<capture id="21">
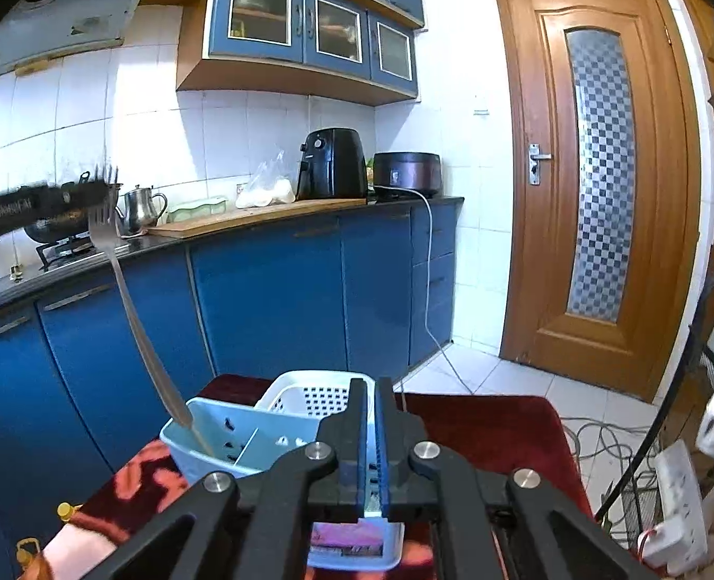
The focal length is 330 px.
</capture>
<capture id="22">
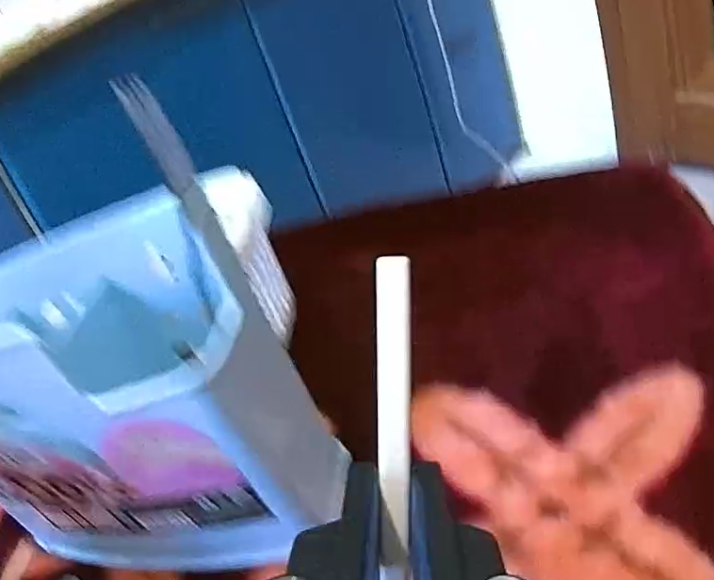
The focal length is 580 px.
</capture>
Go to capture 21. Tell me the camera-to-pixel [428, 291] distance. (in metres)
The camera is 1.44 m from pixel [428, 291].
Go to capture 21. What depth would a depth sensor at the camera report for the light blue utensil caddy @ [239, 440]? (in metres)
Maybe 0.26 m.
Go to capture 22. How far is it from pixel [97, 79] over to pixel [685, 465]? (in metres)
The distance is about 0.81 m.
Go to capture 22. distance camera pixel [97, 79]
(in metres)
0.72 m, roughly.
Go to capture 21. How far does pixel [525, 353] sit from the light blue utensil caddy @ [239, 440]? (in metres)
Approximately 1.49 m.
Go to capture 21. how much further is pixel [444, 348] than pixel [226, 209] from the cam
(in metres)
By about 0.51 m.
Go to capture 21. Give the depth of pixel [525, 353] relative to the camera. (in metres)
Estimated at 1.41 m.
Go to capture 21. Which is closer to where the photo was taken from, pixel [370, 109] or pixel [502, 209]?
It's pixel [502, 209].
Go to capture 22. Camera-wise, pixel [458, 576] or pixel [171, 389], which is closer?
Pixel [458, 576] is the nearer one.
